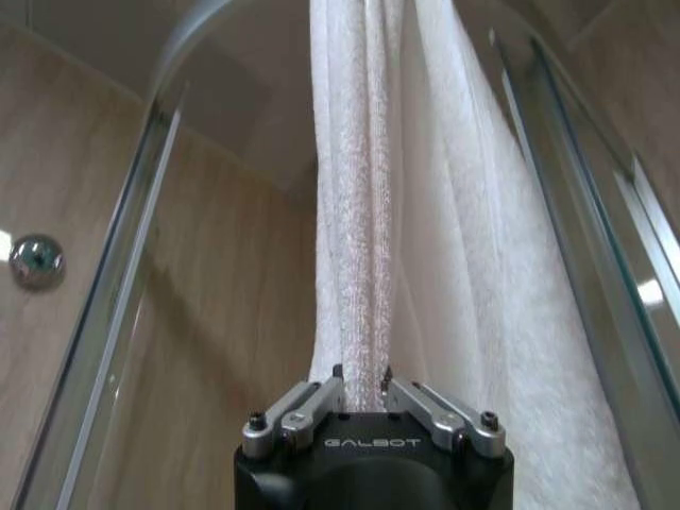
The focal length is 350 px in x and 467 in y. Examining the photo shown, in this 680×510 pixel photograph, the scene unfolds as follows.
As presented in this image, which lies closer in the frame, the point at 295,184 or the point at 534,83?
the point at 534,83

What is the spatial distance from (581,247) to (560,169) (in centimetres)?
9.3

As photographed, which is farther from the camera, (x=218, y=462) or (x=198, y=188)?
(x=198, y=188)

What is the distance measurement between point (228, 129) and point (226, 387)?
0.608 meters

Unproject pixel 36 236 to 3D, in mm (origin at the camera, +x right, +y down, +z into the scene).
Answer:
(-685, -38, 769)

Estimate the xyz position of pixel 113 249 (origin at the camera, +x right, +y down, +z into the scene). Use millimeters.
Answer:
(-330, -11, 493)

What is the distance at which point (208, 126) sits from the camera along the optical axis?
43.86 inches

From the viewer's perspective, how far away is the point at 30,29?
0.925 metres

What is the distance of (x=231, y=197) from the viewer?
3.636ft

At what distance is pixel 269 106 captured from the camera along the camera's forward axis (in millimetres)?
1068

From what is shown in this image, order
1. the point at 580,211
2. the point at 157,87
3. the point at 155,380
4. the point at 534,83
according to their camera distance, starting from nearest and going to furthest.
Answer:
the point at 580,211, the point at 534,83, the point at 157,87, the point at 155,380

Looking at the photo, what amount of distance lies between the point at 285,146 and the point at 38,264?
686 millimetres

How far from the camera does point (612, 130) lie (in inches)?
27.18

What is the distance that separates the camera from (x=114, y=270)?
18.82 inches

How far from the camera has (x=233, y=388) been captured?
3.002 ft

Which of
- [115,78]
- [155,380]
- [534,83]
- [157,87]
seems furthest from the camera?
[115,78]

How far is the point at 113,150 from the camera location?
0.943 metres

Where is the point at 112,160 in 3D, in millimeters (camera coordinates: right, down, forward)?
(-626, -200, 932)

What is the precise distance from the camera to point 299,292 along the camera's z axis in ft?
3.761

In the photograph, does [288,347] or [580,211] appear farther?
[288,347]

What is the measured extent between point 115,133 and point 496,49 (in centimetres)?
97.3

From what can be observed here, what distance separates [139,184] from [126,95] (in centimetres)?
63.3

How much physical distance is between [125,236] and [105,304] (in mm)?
97
